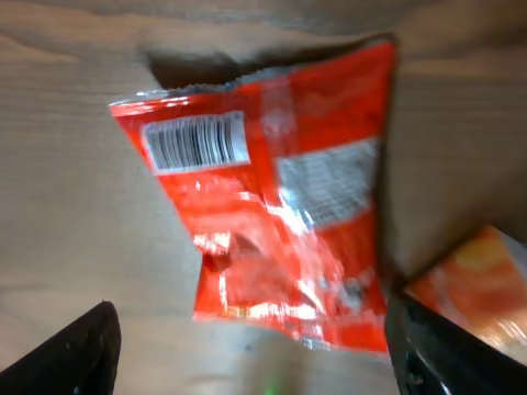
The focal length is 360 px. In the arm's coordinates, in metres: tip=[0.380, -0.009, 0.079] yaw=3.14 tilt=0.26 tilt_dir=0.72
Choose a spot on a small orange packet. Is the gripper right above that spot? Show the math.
Small orange packet: at (483, 289)
Spot straight below the gripper: (271, 203)
Error right in the image ≈ 0.092 m
Error up in the image ≈ -0.036 m
Image right, in the arm's axes = (cos(yaw), sin(yaw)) = (cos(3.14), sin(3.14)) = (-1.000, 0.002)
Image up, in the arm's axes = (-sin(yaw), cos(yaw)) = (-0.002, -1.000)
Move = error right × image right + error up × image up = 0.092 × (-1.000, 0.002) + (-0.036) × (-0.002, -1.000) = (-0.092, 0.036) m
New position = tip + move = (0.380, -0.009) + (-0.092, 0.036) = (0.288, 0.027) m
Length of the move = √((-0.092)² + 0.036²) = 0.099 m
Lined up (within 0.02 m)? 0.099 ≥ 0.02, so no
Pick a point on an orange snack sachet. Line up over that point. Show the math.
Orange snack sachet: at (259, 144)
Spot straight below the gripper: (271, 203)
Error right in the image ≈ -0.006 m
Error up in the image ≈ 0.024 m
Image right, in the arm's axes = (cos(yaw), sin(yaw)) = (cos(3.14), sin(3.14)) = (-1.000, 0.002)
Image up, in the arm's axes = (-sin(yaw), cos(yaw)) = (-0.002, -1.000)
Move = error right × image right + error up × image up = -0.006 × (-1.000, 0.002) + 0.024 × (-0.002, -1.000) = (0.006, -0.024) m
New position = tip + move = (0.380, -0.009) + (0.006, -0.024) = (0.386, -0.033) m
Length of the move = √(0.006² + (-0.024)²) = 0.025 m
Lined up before moving (within 0.02 m)? 0.025 ≥ 0.02, so no
